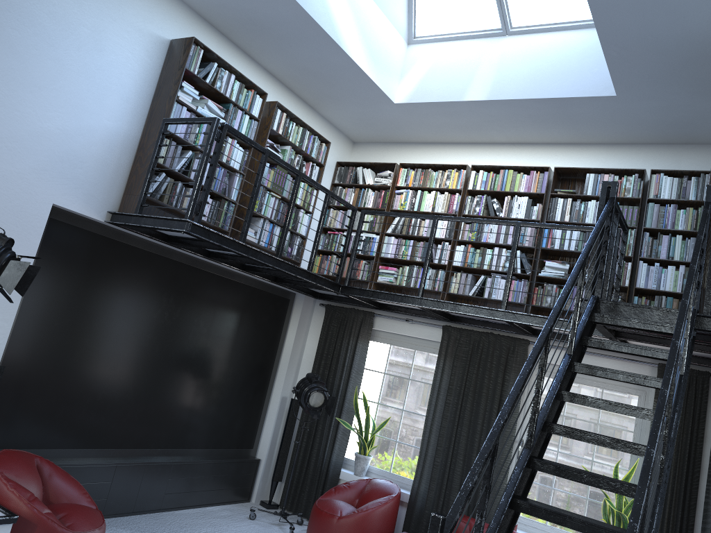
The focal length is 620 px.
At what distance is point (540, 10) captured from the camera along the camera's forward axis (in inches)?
229

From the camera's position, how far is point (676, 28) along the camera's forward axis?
4.31 metres

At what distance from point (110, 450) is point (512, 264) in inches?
155

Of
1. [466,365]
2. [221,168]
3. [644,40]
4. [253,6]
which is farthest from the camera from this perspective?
[466,365]

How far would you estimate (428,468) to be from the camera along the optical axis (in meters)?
6.25

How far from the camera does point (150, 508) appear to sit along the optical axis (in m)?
5.77

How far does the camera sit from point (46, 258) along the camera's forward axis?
477 cm

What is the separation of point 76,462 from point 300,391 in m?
2.21

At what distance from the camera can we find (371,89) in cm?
636

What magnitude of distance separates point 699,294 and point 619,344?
0.65 meters

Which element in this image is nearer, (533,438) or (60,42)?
(533,438)

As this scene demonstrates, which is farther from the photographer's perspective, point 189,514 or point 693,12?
point 189,514

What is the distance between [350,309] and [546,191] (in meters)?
2.58

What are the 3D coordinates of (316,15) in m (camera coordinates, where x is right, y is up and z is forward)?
(-0.33, 1.95, 5.31)

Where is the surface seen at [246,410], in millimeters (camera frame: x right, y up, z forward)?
(-1220, -1895, 6908)

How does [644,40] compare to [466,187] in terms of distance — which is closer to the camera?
[644,40]

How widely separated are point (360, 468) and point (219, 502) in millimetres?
1538

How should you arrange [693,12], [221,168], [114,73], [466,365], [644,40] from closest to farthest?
[693,12]
[644,40]
[114,73]
[221,168]
[466,365]

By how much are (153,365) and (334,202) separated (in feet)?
9.69

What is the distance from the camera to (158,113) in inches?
205

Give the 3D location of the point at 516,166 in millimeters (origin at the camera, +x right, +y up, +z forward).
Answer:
(1704, 791, 6496)

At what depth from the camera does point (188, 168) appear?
543 cm

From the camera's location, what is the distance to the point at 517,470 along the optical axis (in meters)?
2.84
